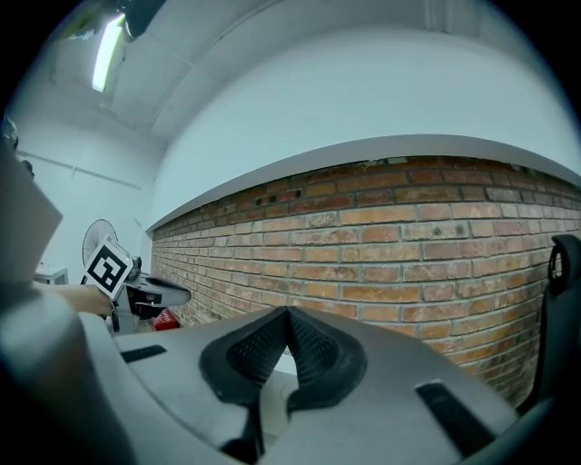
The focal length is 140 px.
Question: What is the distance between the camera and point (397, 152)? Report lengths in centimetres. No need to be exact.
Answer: Somewhere near 29 centimetres.

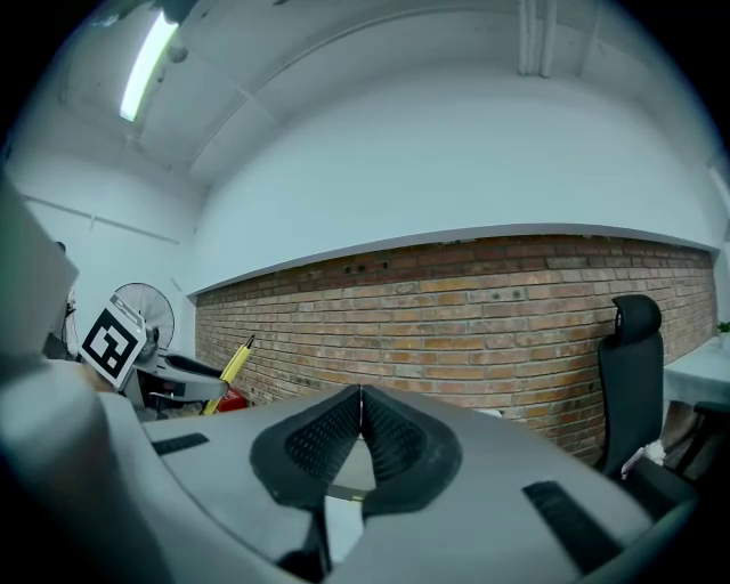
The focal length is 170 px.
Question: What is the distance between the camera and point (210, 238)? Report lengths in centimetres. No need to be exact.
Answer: Somewhere near 129 centimetres.

